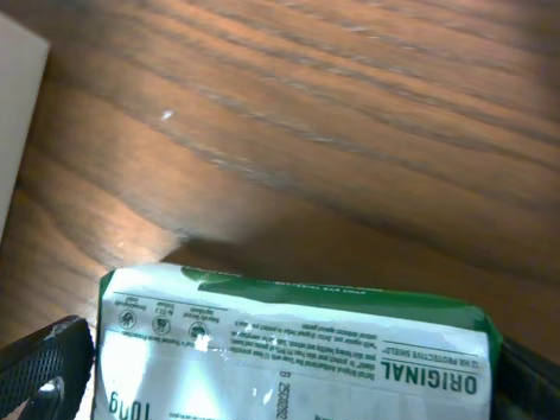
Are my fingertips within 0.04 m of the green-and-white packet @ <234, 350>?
yes

